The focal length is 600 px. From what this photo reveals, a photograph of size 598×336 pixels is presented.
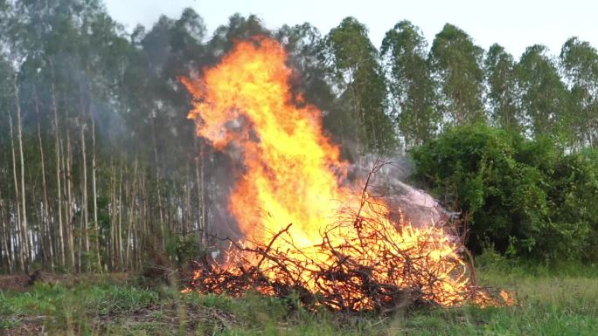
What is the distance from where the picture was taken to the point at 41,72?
74.9 ft

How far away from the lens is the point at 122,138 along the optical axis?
2491cm

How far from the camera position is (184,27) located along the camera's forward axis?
12.3 meters

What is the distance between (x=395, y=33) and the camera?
30141 mm

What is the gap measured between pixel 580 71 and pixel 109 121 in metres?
28.1

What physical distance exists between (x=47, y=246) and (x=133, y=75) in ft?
44.0

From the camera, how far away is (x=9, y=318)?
537 cm

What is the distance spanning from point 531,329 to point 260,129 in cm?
540

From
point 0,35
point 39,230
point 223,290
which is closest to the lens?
point 223,290

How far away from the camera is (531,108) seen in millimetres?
34344

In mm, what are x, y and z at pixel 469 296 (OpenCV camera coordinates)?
(2273, 1709, 7941)

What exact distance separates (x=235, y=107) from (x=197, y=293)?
11.7 feet

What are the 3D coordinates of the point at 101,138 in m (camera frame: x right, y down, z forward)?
(-8.29, -1.25, 25.11)

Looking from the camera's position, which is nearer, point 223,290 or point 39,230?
point 223,290

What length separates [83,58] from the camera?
72.8 ft

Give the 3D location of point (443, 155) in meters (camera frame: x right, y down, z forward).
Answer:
(4.46, -0.38, 18.39)

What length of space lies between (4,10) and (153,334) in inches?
827

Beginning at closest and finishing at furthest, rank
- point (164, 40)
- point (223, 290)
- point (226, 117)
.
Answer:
point (223, 290), point (226, 117), point (164, 40)

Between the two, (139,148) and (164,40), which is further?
(139,148)

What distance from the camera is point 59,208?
77.1 feet

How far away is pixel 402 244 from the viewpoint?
8359 millimetres

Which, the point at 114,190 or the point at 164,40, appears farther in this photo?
the point at 114,190

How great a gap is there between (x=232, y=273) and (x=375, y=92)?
846 inches
